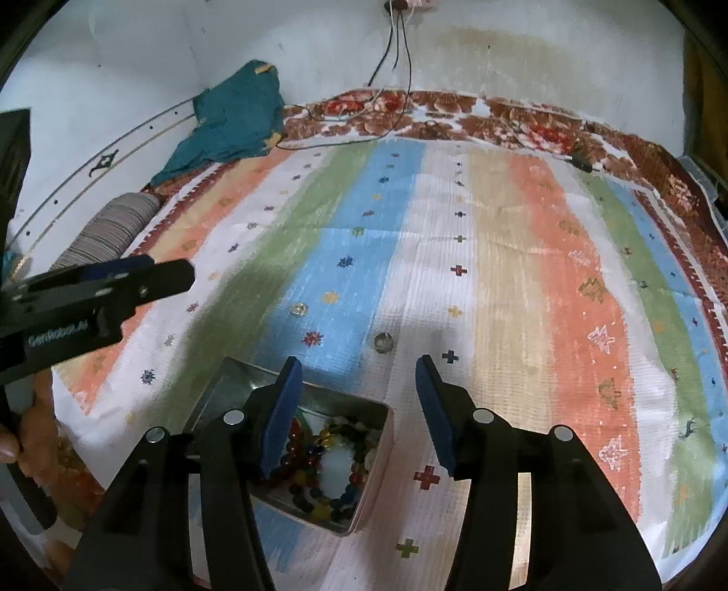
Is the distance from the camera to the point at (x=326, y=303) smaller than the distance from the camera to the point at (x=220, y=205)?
yep
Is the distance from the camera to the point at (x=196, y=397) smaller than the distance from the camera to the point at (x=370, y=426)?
nope
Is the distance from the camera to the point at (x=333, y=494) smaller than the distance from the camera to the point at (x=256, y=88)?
yep
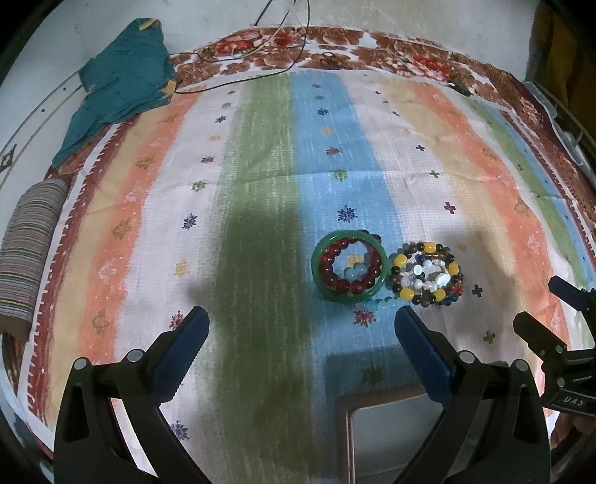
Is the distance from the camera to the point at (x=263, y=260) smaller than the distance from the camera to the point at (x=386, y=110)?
yep
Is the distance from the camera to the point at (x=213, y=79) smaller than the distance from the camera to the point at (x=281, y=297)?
nope
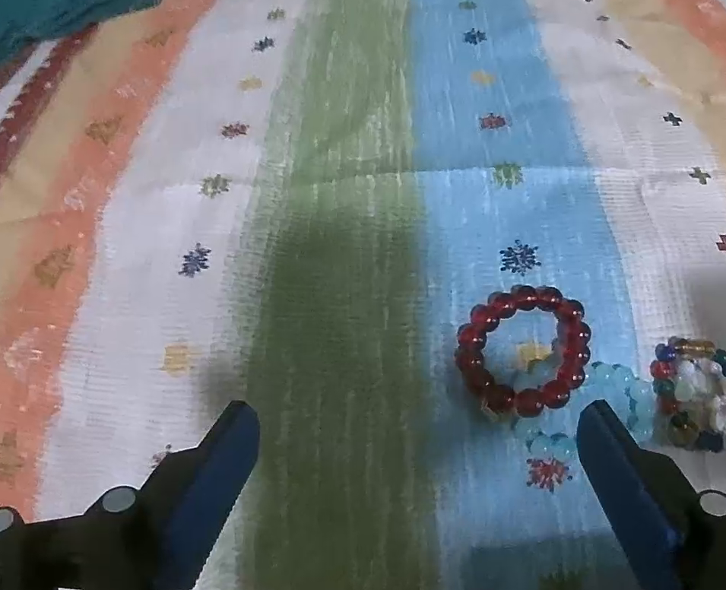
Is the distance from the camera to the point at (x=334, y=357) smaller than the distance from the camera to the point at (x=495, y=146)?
yep
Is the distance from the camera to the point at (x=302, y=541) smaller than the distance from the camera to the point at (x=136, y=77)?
yep
